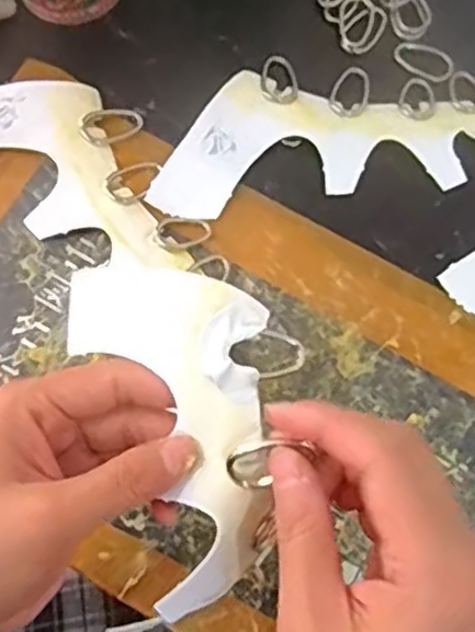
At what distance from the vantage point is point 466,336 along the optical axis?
387 mm

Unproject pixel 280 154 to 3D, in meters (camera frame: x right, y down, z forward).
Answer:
(0.023, -0.086, 0.412)

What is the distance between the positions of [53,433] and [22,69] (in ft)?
0.778

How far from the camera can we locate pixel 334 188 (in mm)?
407

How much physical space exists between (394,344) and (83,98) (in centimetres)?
21.2

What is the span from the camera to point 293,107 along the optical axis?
1.370 feet

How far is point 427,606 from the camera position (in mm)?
213

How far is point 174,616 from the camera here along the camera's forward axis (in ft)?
0.926

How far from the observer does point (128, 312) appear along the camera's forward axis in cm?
29.7

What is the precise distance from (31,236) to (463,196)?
228 millimetres

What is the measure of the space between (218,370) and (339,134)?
19.3cm

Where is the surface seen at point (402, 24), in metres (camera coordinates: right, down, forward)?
(0.093, -0.166, 0.441)

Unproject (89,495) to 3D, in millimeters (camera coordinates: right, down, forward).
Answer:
(-51, 62, 255)

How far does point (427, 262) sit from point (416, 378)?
6.2cm

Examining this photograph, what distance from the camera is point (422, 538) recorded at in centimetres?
22.0

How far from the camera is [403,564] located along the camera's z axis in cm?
21.9

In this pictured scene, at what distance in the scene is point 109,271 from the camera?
31.5cm

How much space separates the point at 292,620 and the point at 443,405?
0.174 meters
